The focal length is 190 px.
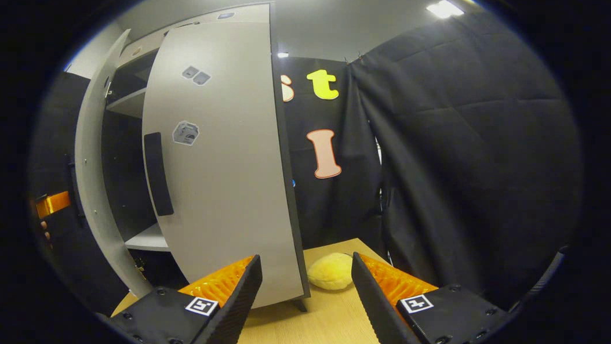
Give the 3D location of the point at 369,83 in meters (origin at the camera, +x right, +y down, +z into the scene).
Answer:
(0.425, -0.674, 1.063)

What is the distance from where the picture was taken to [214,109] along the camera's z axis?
0.265 meters

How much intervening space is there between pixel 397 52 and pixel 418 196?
0.935 m

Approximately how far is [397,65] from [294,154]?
85.0cm

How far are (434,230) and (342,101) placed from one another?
104.6cm

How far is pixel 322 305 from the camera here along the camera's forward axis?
1.434 ft

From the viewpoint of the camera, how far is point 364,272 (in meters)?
0.104

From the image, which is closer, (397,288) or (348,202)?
(397,288)

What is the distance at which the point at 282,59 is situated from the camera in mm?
1068

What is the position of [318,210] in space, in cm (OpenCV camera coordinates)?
(7.5, 24.9, 104.2)

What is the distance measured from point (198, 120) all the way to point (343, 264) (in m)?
0.643

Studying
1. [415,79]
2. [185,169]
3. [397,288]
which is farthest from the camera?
[415,79]

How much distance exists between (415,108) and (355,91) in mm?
553

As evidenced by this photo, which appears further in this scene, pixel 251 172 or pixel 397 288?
pixel 251 172

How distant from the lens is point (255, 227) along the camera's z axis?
0.307 meters

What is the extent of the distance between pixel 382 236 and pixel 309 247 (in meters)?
0.469

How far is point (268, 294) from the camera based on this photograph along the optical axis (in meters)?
0.318

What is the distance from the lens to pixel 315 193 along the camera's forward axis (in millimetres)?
1039

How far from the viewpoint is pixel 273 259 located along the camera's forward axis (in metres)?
0.326

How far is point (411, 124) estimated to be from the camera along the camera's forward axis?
0.803 metres

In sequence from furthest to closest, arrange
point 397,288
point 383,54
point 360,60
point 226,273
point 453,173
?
1. point 360,60
2. point 383,54
3. point 453,173
4. point 226,273
5. point 397,288

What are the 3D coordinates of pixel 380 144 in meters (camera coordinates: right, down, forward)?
(0.458, -0.193, 1.060)

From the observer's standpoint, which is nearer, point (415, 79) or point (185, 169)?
point (185, 169)
